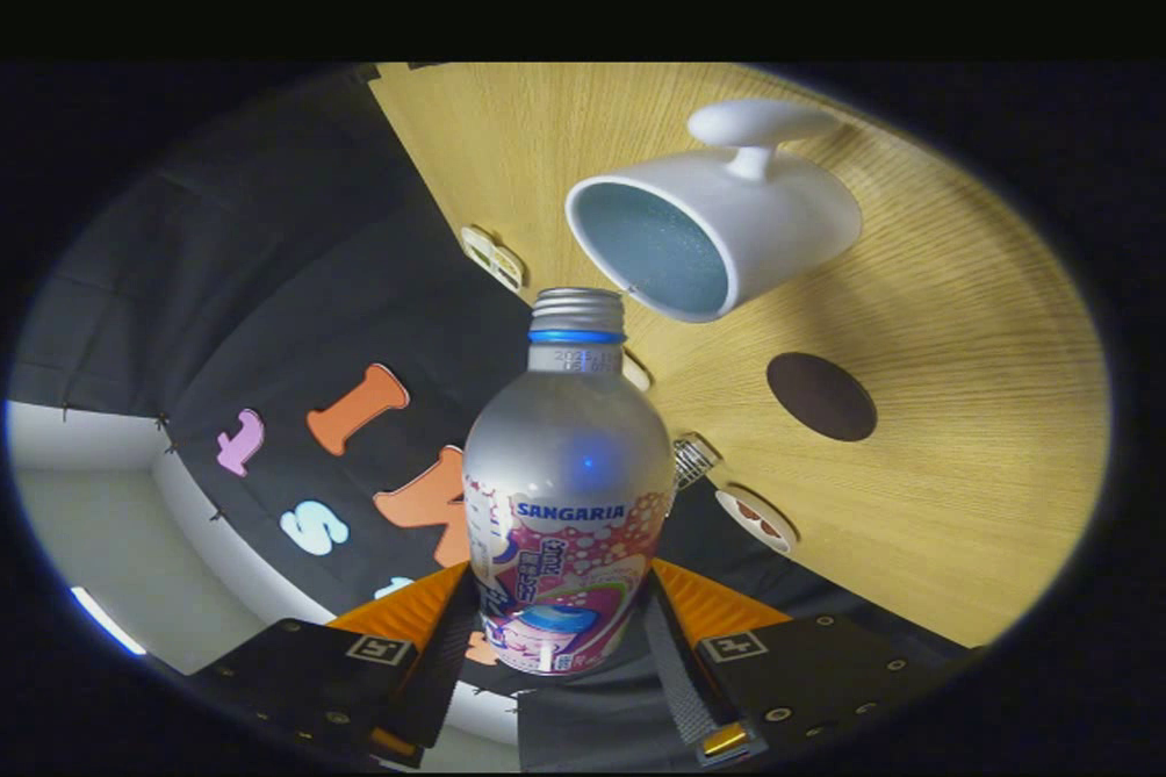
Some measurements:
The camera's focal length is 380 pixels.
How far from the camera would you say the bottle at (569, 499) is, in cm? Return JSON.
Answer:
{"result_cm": 9.1}
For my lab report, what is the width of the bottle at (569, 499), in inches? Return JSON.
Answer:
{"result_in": 2.3}
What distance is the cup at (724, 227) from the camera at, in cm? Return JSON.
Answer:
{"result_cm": 7.6}
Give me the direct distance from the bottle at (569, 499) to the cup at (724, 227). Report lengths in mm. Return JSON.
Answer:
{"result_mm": 90}
